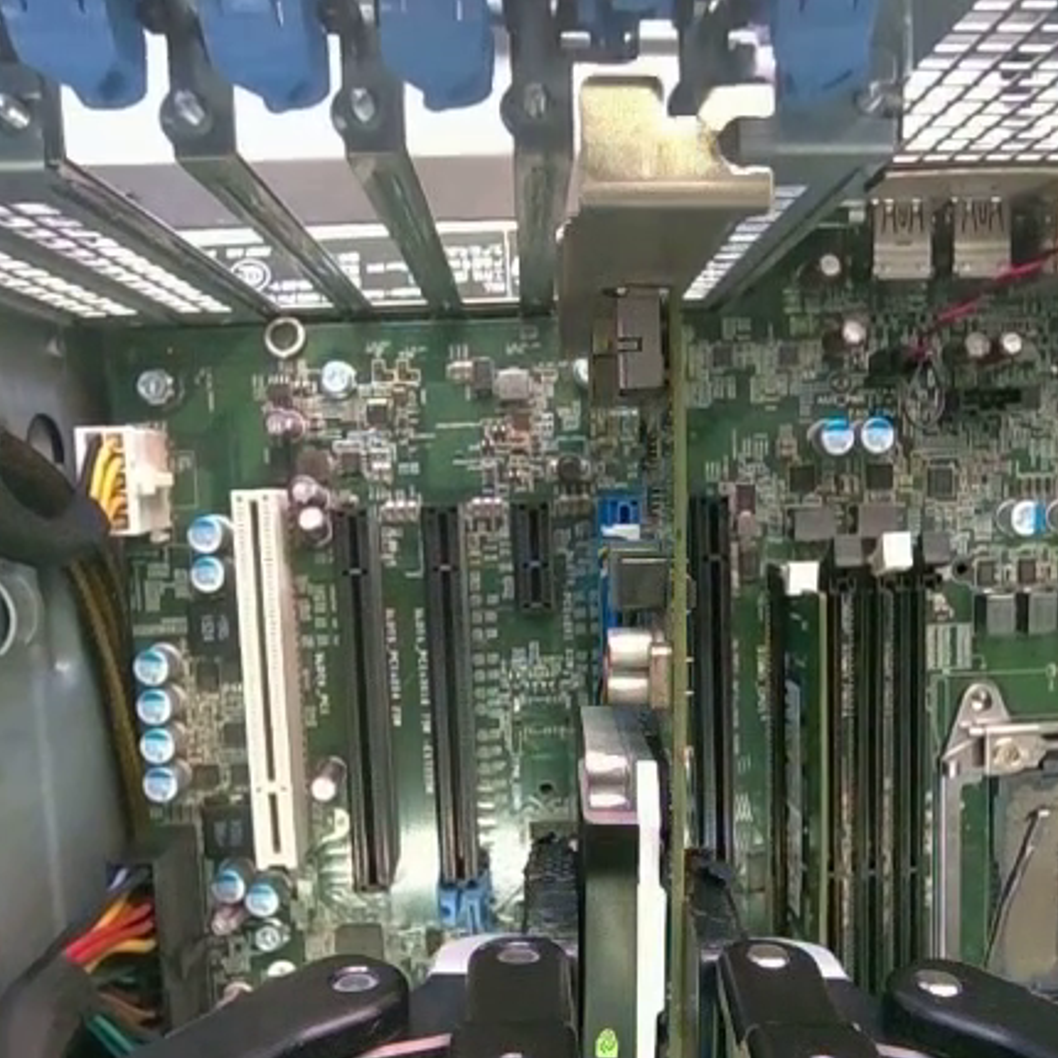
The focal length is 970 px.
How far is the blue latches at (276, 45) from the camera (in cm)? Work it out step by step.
Physical size ~ 1.2 cm
Edge pixels: (207, 45), (326, 45)
Apparent size = 326 - 207 = 119 px
Depth = focal length * physical size / apparent size = 970 * 1.2 / 119 = 9.8 cm
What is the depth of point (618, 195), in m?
0.116
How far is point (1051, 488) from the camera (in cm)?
23.2
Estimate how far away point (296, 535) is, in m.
0.224
